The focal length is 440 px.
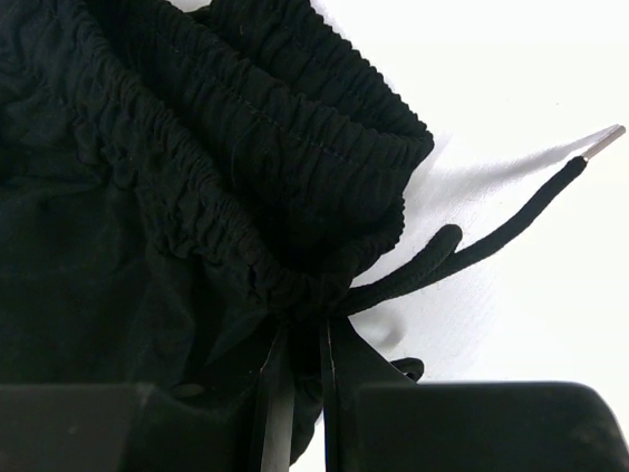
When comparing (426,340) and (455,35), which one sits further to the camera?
(426,340)

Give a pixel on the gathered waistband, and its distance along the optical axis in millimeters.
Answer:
(245, 144), 153 millimeters

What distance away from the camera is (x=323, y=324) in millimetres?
115

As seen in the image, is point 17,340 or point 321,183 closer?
point 321,183

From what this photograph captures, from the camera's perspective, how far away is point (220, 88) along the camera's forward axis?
6.11 inches

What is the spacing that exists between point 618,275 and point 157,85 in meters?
0.182

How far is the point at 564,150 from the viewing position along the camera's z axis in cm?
14.8

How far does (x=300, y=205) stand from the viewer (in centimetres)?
15.3

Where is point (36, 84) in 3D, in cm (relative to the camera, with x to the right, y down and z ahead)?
(-10.6, -5.8, 16.9)

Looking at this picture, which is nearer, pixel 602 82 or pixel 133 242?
pixel 602 82

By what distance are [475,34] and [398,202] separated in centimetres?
6.1

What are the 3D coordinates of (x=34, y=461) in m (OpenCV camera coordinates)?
(-0.019, 0.016, 0.030)

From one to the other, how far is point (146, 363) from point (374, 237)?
0.107 metres

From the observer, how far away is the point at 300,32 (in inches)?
6.16

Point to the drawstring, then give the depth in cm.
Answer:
[502, 228], 16.0 cm

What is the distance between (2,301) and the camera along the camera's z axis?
187mm

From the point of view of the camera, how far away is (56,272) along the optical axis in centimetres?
18.8

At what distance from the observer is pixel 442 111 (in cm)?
15.5
